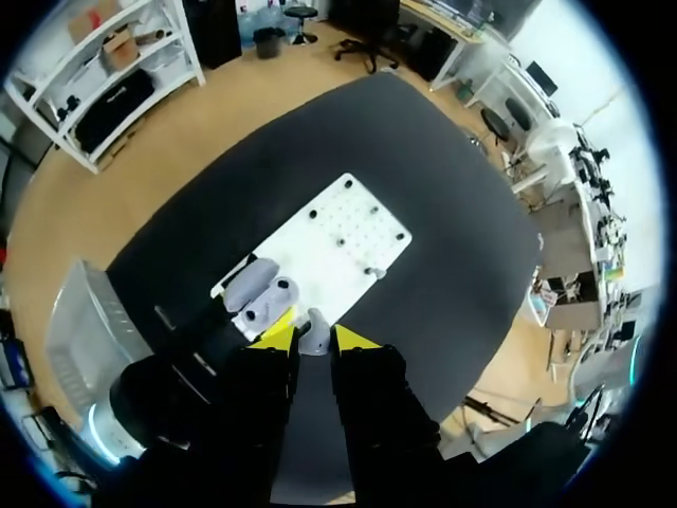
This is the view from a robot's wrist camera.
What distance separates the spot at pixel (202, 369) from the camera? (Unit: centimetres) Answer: 27.8 centimetres
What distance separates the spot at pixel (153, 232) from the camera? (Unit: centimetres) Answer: 31.2 centimetres
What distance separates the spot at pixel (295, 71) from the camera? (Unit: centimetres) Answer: 136.8 centimetres
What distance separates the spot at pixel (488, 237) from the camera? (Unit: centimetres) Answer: 38.7 centimetres
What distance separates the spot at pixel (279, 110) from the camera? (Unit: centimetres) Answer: 126.1 centimetres
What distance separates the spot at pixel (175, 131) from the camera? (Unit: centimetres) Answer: 114.4 centimetres
